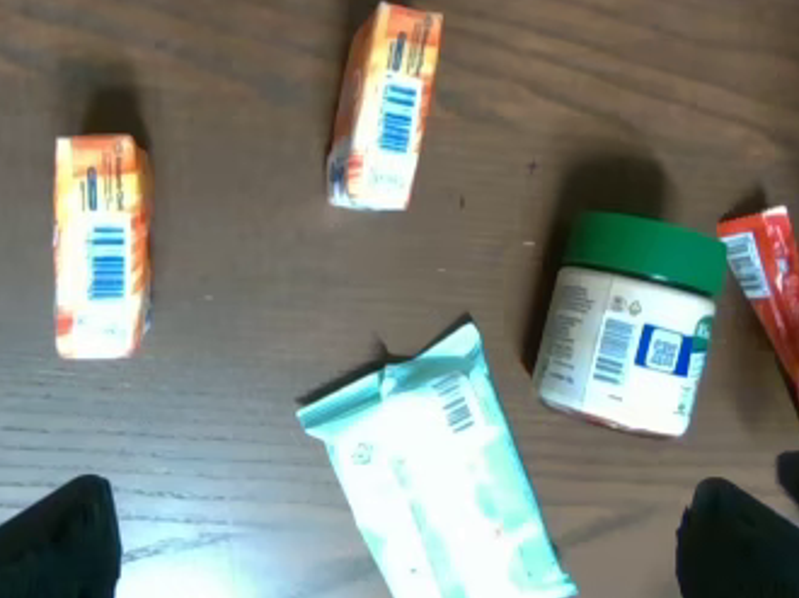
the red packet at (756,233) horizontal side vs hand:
right
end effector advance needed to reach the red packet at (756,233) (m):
0.273
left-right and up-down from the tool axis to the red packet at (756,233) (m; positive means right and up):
(0.176, -0.091)
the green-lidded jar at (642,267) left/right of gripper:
right
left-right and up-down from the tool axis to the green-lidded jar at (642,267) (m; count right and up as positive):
(0.099, -0.073)
